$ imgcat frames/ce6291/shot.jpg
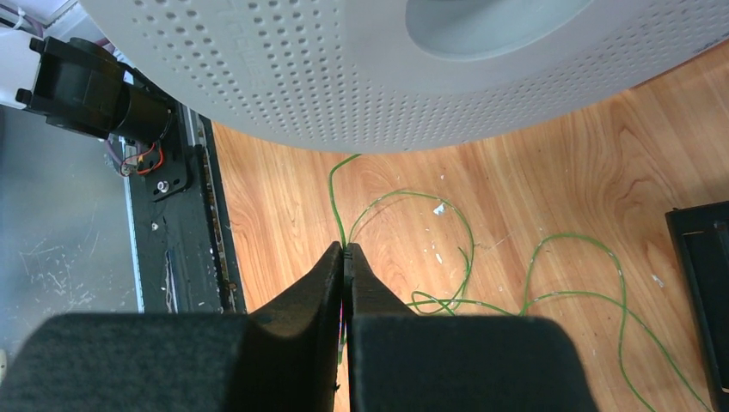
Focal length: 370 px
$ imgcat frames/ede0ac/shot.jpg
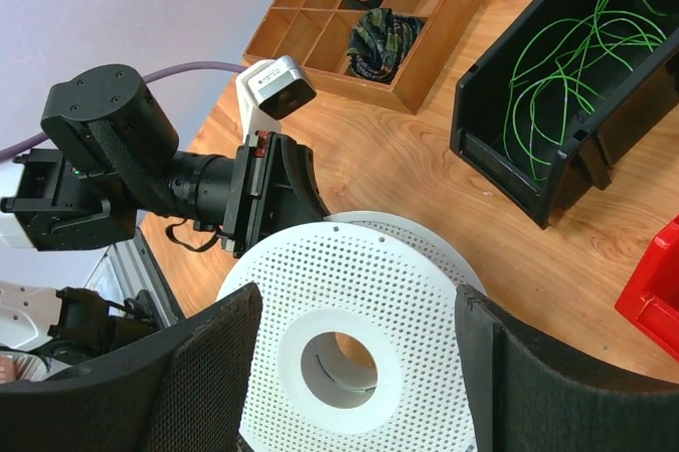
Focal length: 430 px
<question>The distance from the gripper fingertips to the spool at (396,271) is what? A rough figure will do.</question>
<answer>About 4 inches</answer>
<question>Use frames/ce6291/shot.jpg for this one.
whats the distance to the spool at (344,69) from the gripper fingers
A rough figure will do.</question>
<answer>About 3 inches</answer>
